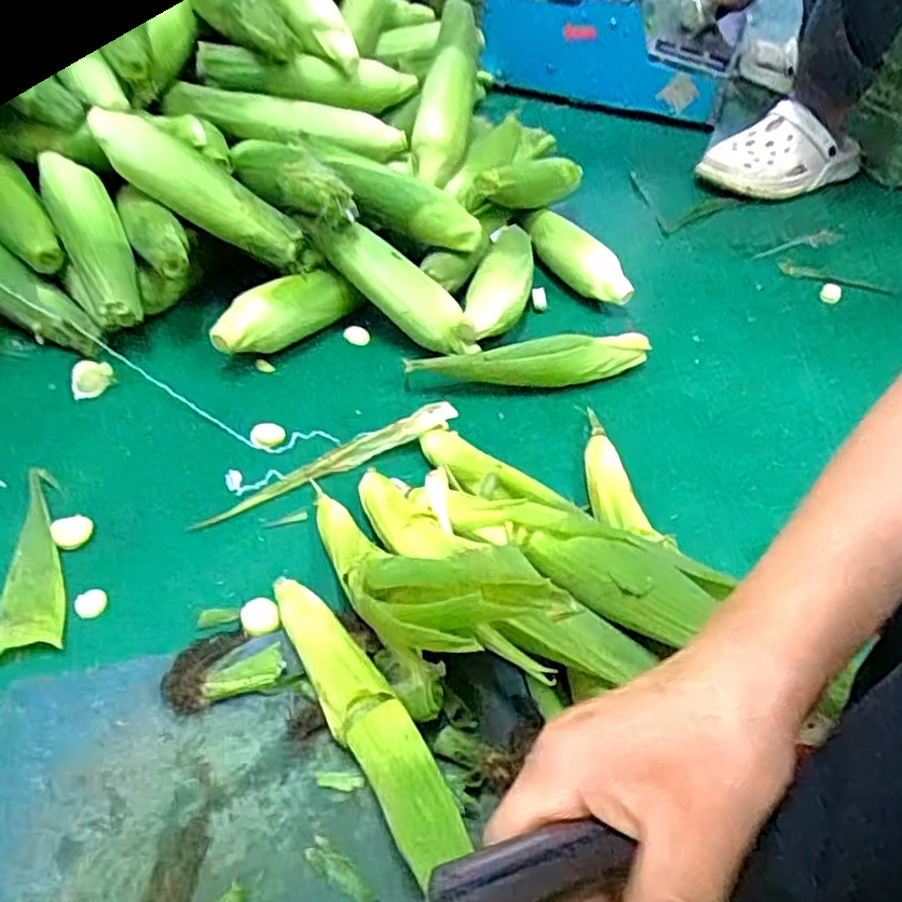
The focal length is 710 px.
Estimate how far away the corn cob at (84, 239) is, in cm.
67.6
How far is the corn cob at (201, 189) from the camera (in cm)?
69.2
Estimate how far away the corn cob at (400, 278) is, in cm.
70.8
